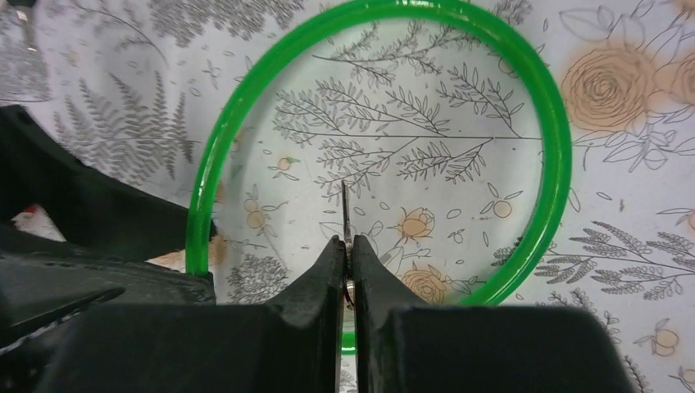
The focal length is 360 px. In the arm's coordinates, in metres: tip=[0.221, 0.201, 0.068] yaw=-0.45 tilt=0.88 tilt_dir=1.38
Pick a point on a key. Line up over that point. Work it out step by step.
Key: at (344, 214)
Spot straight below the gripper: (382, 227)
Gap right in the picture ≈ -0.022 m
Gap up in the picture ≈ 0.007 m
Picture right, in the arm's axes = (cos(yaw), sin(yaw)) = (cos(-0.45), sin(-0.45)) = (0.900, -0.435)
Picture up, in the arm's axes = (-sin(yaw), cos(yaw)) = (0.435, 0.900)
Move = gap right × picture right + gap up × picture up = -0.022 × (0.900, -0.435) + 0.007 × (0.435, 0.900) = (-0.017, 0.016) m
Target = tip + move = (0.221, 0.201) + (-0.017, 0.016) = (0.204, 0.217) m
Distance to move = √((-0.017)² + 0.016²) = 0.023 m
Lined up before the move (within 0.02 m)? 0.023 ≥ 0.02, so no
